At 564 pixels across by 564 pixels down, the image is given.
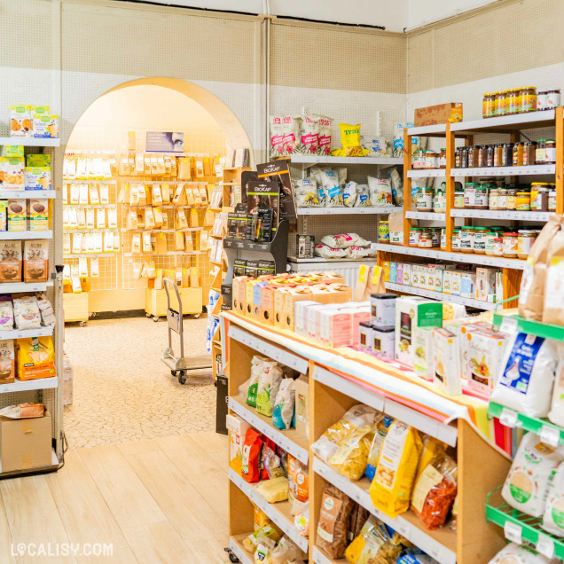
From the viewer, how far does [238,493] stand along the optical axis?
11.8 feet

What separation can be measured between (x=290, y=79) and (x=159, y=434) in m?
3.09

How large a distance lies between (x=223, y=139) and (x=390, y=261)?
568 cm

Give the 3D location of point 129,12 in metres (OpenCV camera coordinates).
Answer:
(-1.15, -2.02, 5.22)

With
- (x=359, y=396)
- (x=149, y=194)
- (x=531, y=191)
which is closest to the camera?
(x=359, y=396)

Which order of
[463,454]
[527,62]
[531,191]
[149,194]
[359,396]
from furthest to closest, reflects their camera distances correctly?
[149,194]
[527,62]
[531,191]
[359,396]
[463,454]

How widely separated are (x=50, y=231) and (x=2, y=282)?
17.8 inches

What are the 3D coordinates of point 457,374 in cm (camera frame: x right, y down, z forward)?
(53, 28, 212)

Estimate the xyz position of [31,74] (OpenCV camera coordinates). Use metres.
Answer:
(-1.77, -1.46, 4.91)

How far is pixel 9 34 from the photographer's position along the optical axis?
15.9ft

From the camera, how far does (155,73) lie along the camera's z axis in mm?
5320

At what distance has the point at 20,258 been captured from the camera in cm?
458

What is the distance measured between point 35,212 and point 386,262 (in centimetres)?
268

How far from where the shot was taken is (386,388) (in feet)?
7.48

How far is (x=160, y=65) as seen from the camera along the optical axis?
5.34m

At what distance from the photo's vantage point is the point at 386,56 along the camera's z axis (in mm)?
6125

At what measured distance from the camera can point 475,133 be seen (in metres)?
5.05

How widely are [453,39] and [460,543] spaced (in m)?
4.60

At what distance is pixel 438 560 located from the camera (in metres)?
2.13

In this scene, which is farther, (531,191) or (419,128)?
(419,128)

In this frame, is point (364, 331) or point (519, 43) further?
point (519, 43)

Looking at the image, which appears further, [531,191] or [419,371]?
[531,191]

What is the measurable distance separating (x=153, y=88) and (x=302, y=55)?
4957 millimetres
